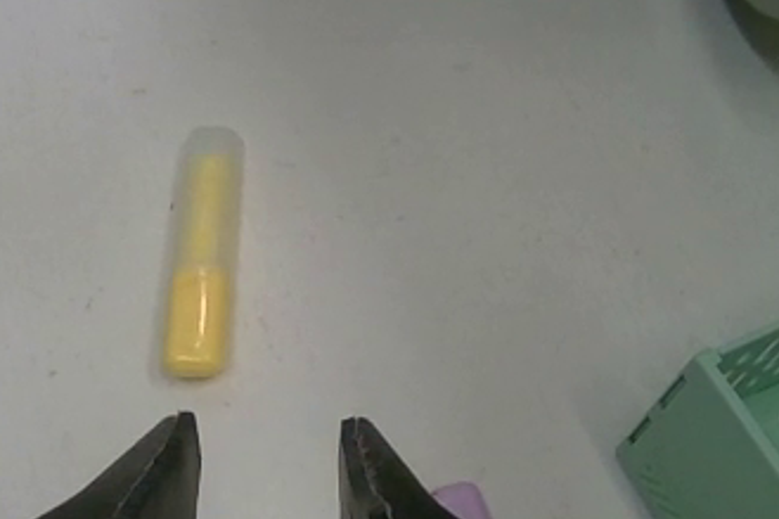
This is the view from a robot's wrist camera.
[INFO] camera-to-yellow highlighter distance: 367 mm
